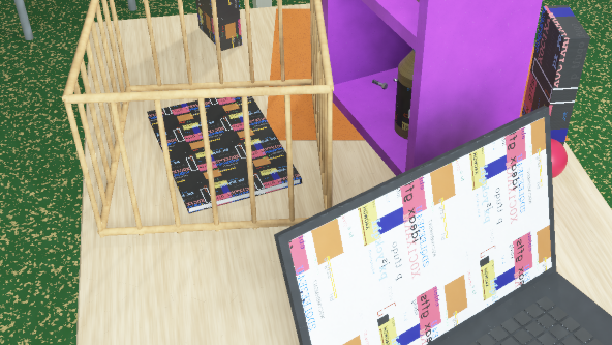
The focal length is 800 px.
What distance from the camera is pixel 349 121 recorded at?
1202 mm

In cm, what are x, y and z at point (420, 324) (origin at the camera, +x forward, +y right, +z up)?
(84.3, 12.2, -16.2)

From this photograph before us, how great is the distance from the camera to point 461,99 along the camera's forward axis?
101.1 cm

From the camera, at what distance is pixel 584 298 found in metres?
0.91

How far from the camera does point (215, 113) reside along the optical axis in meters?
1.21

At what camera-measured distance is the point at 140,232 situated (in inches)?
40.08

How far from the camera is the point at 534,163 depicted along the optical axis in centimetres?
87.0

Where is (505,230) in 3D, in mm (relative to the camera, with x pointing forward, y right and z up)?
(875, 221, -64)

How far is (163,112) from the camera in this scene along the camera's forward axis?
3.971 feet

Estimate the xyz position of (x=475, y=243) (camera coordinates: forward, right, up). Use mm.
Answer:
(854, 183, -77)

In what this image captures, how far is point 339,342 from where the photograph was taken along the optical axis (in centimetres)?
78.7

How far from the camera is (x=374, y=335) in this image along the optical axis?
810 mm
